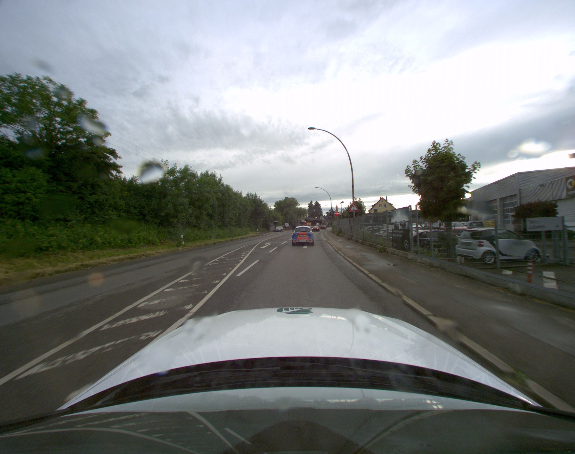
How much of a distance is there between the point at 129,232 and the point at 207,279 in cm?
1093

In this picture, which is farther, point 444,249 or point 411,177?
point 411,177

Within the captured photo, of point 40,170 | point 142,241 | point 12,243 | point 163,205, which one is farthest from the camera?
point 163,205

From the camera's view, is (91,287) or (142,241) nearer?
(91,287)

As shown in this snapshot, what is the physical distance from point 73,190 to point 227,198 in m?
17.9

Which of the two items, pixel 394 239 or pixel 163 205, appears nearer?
pixel 394 239

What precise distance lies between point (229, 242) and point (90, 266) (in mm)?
12752

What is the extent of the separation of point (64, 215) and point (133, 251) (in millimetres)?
3392

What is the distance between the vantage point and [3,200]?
871 centimetres

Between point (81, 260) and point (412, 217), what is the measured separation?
46.8 feet

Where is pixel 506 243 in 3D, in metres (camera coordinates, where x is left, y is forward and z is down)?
(-9.27, 9.30, 0.76)

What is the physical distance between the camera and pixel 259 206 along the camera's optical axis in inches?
1896

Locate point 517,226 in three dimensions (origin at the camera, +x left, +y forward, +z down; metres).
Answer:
(-8.79, 8.37, 0.02)

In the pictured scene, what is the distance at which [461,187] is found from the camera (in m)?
9.11

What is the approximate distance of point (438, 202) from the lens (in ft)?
31.9

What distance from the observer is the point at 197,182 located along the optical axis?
73.2ft

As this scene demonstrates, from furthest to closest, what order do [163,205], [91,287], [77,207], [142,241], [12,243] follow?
[163,205] → [142,241] → [77,207] → [12,243] → [91,287]

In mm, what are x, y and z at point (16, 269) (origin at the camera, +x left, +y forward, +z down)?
(9400, 7349, 1466)

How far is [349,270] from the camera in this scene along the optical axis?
729 centimetres

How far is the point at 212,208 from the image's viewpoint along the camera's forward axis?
89.8ft

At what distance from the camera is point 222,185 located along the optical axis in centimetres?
3263

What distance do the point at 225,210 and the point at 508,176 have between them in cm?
3551

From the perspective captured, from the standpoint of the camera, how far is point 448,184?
8.90m
